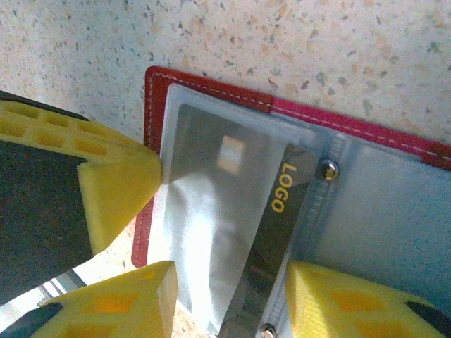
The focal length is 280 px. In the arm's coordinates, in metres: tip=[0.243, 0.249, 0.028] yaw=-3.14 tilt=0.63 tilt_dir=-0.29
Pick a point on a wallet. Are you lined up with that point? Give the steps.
Wallet: at (275, 179)
Where the gripper would land if it went straight down: (243, 262)
Offset right in the picture ≈ 0.010 m
Offset up in the picture ≈ 0.033 m
Picture right, in the arm's axes = (cos(yaw), sin(yaw)) = (cos(-3.14), sin(-3.14)) = (-1.000, -0.002)
Picture up, in the arm's axes = (-sin(yaw), cos(yaw)) = (0.002, -1.000)
Move = offset right × picture right + offset up × picture up = 0.010 × (-1.000, -0.002) + 0.033 × (0.002, -1.000) = (-0.010, -0.033) m
Goal = tip + move = (0.243, 0.249) + (-0.010, -0.033) = (0.233, 0.216) m
Distance to move = √((-0.010)² + (-0.033)²) = 0.034 m
Lined up (within 0.02 m)? 0.034 ≥ 0.02, so no
